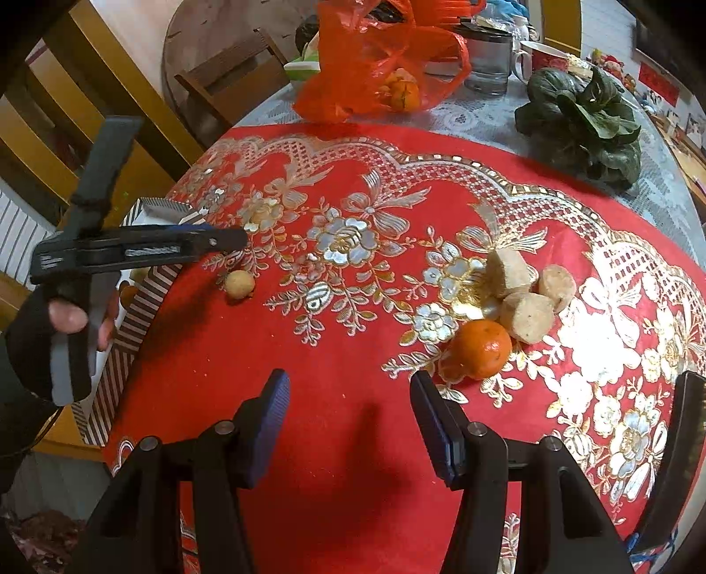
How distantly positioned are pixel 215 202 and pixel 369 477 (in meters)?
0.341

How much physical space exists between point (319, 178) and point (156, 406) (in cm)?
28.7

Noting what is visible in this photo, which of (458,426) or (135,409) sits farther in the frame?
(135,409)

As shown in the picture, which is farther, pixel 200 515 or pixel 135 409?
pixel 135 409

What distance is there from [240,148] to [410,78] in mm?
272

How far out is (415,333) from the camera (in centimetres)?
17.1

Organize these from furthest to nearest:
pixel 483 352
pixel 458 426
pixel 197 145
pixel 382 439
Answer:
pixel 197 145 → pixel 382 439 → pixel 483 352 → pixel 458 426

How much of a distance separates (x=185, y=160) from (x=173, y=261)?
2.733 ft

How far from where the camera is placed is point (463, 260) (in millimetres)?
181

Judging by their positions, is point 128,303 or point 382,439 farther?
point 128,303

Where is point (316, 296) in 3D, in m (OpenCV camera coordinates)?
(-0.024, -0.006, 0.202)

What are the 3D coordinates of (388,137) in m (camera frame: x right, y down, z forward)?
(0.044, -0.186, 0.259)

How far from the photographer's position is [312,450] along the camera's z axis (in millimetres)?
158

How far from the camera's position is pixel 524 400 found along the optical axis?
13.4 centimetres

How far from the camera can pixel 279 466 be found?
0.519 feet

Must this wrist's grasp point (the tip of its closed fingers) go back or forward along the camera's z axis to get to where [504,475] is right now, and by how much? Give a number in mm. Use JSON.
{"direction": "back", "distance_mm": 76}

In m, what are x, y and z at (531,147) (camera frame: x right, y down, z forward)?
(0.200, -0.172, 0.209)

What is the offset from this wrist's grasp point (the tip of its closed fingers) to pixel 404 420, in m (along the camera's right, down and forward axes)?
(0.033, 0.034, 0.022)

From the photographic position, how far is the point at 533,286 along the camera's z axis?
15.8cm

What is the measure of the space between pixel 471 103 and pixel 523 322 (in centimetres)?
32.9

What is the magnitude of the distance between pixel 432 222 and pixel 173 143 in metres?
0.876

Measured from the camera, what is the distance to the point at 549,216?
174 mm

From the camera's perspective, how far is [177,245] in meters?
0.140

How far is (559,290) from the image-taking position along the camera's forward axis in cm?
13.6

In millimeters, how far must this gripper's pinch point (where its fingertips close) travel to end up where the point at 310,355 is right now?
62

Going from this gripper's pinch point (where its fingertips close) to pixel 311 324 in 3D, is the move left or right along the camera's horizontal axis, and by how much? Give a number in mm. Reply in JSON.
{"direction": "left", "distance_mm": 27}

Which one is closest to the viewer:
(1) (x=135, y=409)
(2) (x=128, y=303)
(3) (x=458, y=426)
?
(3) (x=458, y=426)
